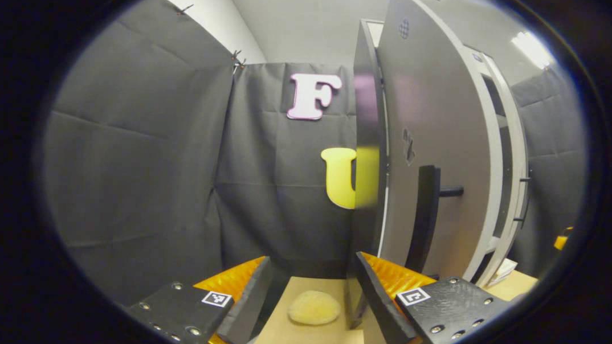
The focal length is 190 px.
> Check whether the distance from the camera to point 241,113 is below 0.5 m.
no
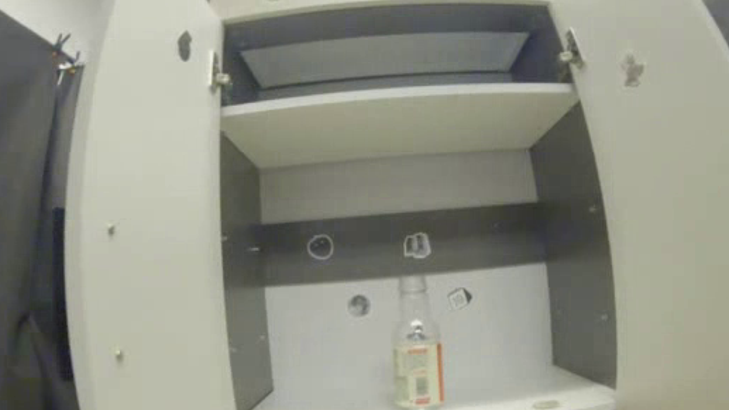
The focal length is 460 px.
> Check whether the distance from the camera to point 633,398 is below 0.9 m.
yes
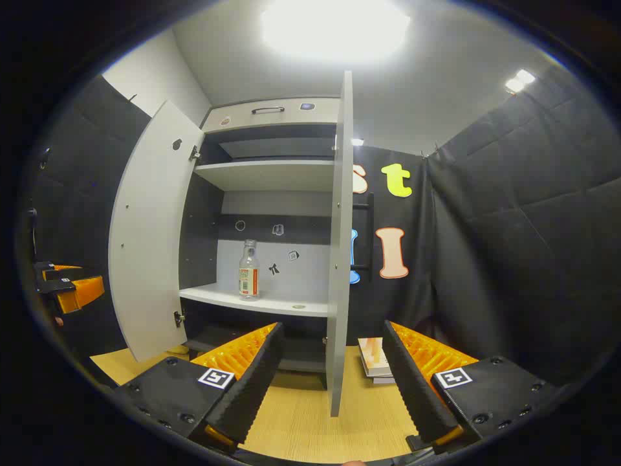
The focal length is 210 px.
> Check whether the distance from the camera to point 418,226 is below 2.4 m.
yes
